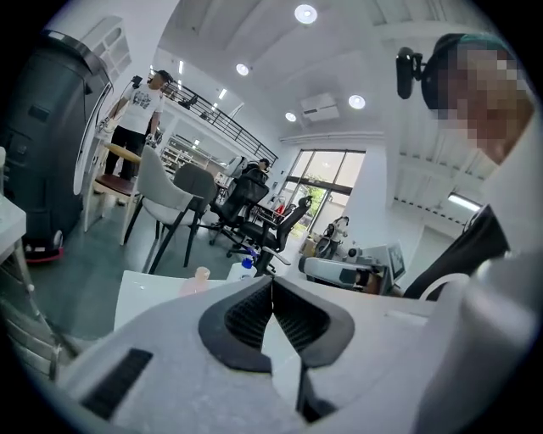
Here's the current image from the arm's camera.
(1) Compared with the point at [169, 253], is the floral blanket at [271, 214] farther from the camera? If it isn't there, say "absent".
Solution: absent
(2) Which one is farther, camera-wise: the point at [262, 178] or the pink bottle at [199, 279]? If it isn't there, say "absent".
Solution: The point at [262, 178], by depth.
(3) need distance the point at [274, 160] to the point at [235, 97]
Solution: Somewhere around 385.6 centimeters.
